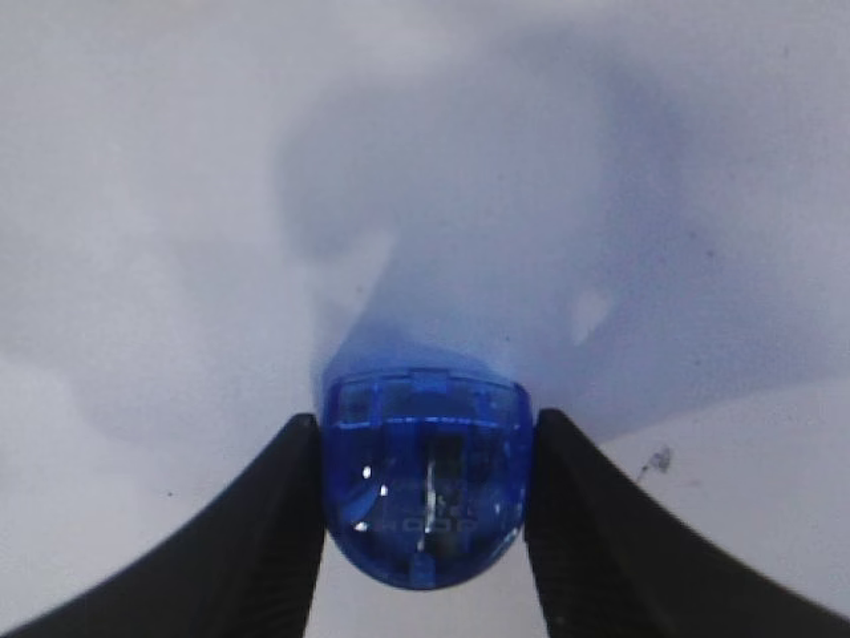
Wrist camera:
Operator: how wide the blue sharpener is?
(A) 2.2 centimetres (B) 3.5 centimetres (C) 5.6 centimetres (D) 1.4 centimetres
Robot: B
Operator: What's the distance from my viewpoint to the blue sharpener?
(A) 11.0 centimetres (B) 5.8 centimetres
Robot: A
